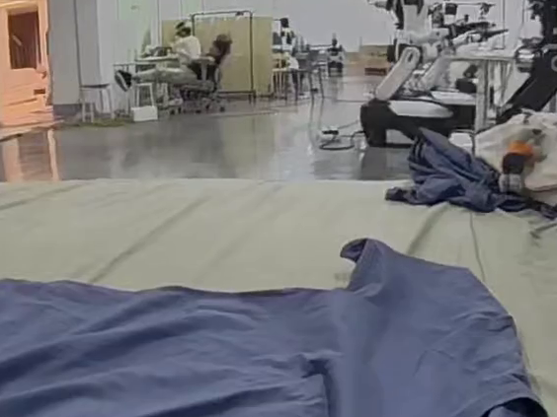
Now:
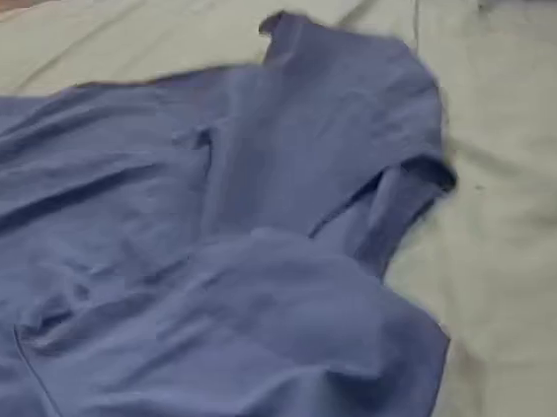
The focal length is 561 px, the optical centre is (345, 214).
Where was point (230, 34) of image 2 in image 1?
[302, 248]
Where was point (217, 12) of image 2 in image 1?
[283, 221]
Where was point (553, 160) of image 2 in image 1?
out of view
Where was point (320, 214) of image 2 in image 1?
out of view
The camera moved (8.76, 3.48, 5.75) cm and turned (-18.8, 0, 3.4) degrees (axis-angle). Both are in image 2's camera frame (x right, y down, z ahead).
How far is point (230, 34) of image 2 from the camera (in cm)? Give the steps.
In image 1: (302, 248)
Lens distortion: too large to triangulate
Depth ≈ 70.6 cm
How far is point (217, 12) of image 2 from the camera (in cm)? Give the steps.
In image 1: (283, 221)
Lens distortion: too large to triangulate
Depth ≈ 81.0 cm
